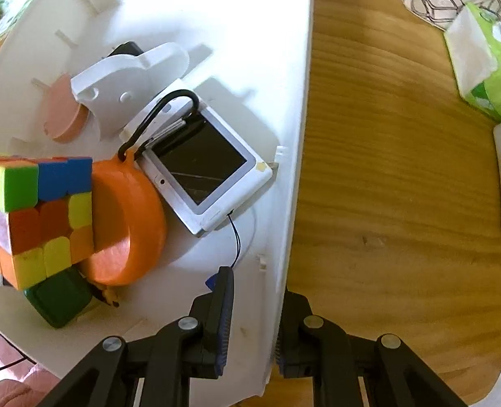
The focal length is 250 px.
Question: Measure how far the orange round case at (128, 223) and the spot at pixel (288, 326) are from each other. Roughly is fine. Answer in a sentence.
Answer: The vector from the orange round case at (128, 223) to the spot at pixel (288, 326) has a length of 9 cm.

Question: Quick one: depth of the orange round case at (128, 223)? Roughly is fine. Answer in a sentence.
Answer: The orange round case at (128, 223) is at a depth of 12 cm.

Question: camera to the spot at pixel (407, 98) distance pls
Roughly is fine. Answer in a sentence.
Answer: In this image, the depth of the spot at pixel (407, 98) is roughly 17 cm.

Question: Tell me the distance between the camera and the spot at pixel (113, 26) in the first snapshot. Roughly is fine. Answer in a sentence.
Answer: The camera sees the spot at pixel (113, 26) in the first snapshot at a depth of 19 cm.

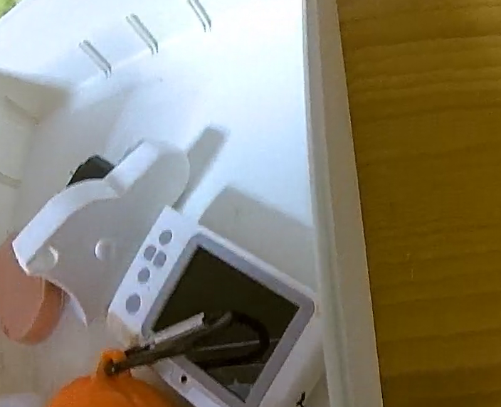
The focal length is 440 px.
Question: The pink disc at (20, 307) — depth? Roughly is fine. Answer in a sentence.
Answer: Relative to the camera, the pink disc at (20, 307) sits at a depth of 22 cm.

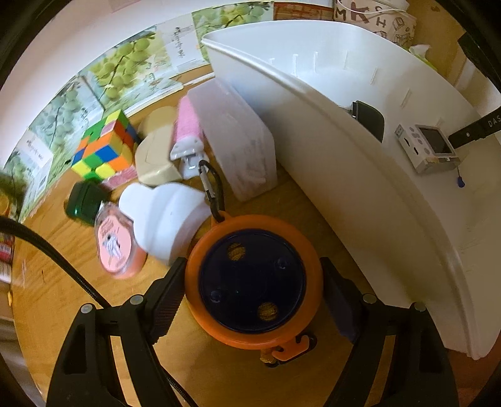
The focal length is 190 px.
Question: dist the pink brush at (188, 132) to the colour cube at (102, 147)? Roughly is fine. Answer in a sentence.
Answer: As the crow flies, the pink brush at (188, 132) to the colour cube at (102, 147) is 8 cm.

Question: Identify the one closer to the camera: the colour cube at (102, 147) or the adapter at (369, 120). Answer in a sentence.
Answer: Of the two, the colour cube at (102, 147) and the adapter at (369, 120), the one nearest the camera is the colour cube.

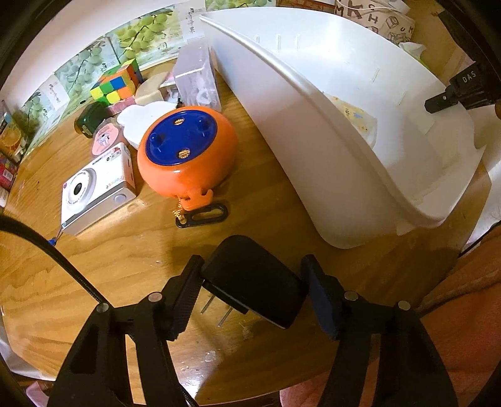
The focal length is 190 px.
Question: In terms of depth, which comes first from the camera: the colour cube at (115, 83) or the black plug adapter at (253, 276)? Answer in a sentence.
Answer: The colour cube at (115, 83) and the black plug adapter at (253, 276) differ in depth, and the closer of them is the black plug adapter.

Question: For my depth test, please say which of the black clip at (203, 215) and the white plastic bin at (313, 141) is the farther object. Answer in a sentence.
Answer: From the camera's viewpoint, the farther of the black clip at (203, 215) and the white plastic bin at (313, 141) is the black clip.

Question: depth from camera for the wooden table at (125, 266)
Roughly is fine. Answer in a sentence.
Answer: The camera sees the wooden table at (125, 266) at a depth of 12 cm.

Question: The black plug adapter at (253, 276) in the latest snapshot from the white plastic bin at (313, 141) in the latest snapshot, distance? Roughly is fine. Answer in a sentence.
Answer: The distance from the black plug adapter at (253, 276) in the latest snapshot to the white plastic bin at (313, 141) in the latest snapshot is 8 cm.

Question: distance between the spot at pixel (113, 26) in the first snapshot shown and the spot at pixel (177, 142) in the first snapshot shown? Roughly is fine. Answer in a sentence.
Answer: The vector from the spot at pixel (113, 26) in the first snapshot shown to the spot at pixel (177, 142) in the first snapshot shown has a length of 18 cm.

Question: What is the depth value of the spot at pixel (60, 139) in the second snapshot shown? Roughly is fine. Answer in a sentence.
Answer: Looking through the camera, the spot at pixel (60, 139) in the second snapshot shown is about 28 cm away.

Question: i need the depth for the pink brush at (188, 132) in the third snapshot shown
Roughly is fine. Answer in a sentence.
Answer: The pink brush at (188, 132) in the third snapshot shown is at a depth of 15 cm.

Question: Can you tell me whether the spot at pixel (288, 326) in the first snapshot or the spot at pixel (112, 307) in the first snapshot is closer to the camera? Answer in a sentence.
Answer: Looking at the spot at pixel (288, 326) in the first snapshot and the spot at pixel (112, 307) in the first snapshot, what sits nearer the lens is the spot at pixel (288, 326) in the first snapshot.

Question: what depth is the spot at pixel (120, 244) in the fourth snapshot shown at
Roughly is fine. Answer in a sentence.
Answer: The depth at the spot at pixel (120, 244) in the fourth snapshot shown is 13 cm.

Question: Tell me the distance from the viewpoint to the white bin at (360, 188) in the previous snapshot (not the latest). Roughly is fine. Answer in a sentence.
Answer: The white bin at (360, 188) in the previous snapshot (not the latest) has a depth from the camera of 7 cm.

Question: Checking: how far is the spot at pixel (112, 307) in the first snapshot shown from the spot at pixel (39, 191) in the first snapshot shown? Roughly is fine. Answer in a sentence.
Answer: The Euclidean distance from the spot at pixel (112, 307) in the first snapshot shown to the spot at pixel (39, 191) in the first snapshot shown measures 11 cm.

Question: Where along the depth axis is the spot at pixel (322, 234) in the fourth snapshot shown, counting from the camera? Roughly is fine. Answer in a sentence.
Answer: From where the picture was taken, the spot at pixel (322, 234) in the fourth snapshot shown is about 12 cm away.

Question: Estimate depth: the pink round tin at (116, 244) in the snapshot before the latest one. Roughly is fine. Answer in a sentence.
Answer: The pink round tin at (116, 244) in the snapshot before the latest one is at a depth of 12 cm.

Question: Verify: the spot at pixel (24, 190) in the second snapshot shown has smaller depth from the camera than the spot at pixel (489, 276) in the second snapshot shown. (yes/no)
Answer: No

